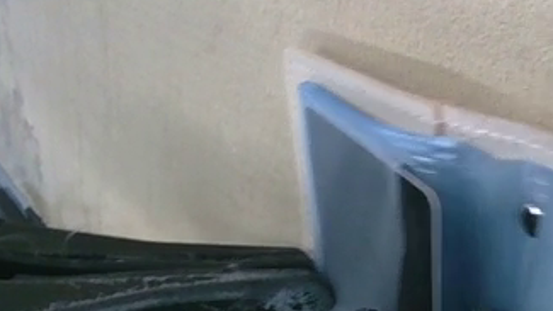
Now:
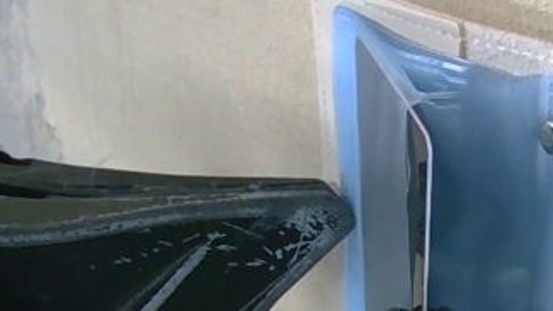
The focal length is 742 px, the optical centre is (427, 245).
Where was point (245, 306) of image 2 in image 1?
moved
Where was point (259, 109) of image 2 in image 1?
[255, 154]
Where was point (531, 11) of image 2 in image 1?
out of view
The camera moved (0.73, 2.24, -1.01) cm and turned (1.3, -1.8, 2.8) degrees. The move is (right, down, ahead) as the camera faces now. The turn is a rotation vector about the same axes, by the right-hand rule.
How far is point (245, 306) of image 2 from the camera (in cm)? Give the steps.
Same point in image 1: it moved, so can't triangulate
Estimated depth ≈ 18.6 cm
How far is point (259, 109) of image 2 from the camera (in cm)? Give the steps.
Same point in image 1: (255, 154)
Lens distortion: small
Corrected for the turn = (255, 154) rotated by (-1.3, 1.8, -2.8) degrees = (276, 179)
Disparity in y = 179 - 109 = 70 px
Pixels from centre = 179 - 245 = -66 px
Depth = (focal length * move down - pixels from centre * move ahead) / disparity = (742 * 2.24 - (-66) * (-1.01)) / 70 = (1662.08 - 66.66) / 70 = 1595.42 / 70 = 22.8 cm
